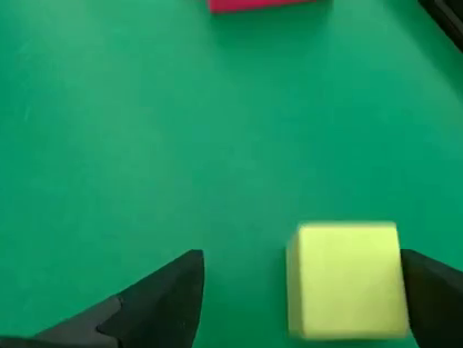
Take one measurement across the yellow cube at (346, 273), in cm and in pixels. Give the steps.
Actual size ~ 3.2 cm
Opposite edges: (345, 222), (348, 339)
Apparent size = sqrt((348 - 345)**2 + (339 - 222)**2) = 117 px
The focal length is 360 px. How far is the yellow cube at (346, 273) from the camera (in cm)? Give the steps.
Distance from the camera = focal length * actual size / apparent size = 360 * 3.2 / 117 = 9.8 cm
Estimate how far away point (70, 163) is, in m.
0.134
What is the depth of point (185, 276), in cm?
8.6
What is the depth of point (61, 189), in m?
0.130
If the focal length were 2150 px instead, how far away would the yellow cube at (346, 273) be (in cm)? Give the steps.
Distance from the camera = focal length * actual size / apparent size = 2150 * 3.2 / 117 = 58.8 cm
